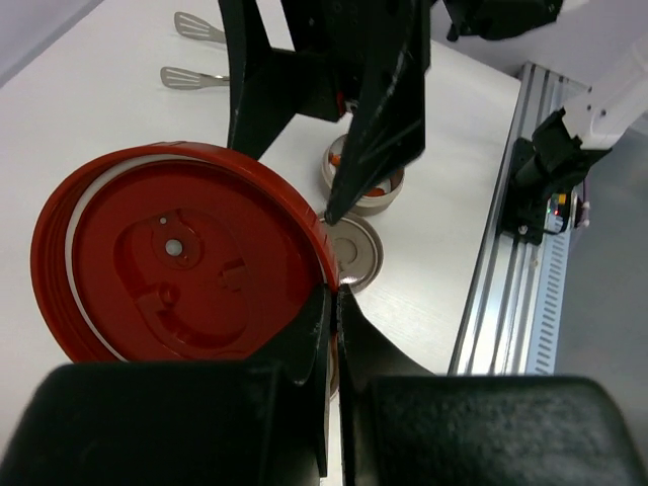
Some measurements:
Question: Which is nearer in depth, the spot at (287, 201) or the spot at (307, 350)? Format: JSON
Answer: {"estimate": "spot at (307, 350)"}

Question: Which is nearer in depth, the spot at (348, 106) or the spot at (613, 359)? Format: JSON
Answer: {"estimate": "spot at (348, 106)"}

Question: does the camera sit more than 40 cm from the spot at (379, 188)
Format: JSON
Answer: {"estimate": true}

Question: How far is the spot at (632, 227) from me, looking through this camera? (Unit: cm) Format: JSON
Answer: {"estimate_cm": 64.4}

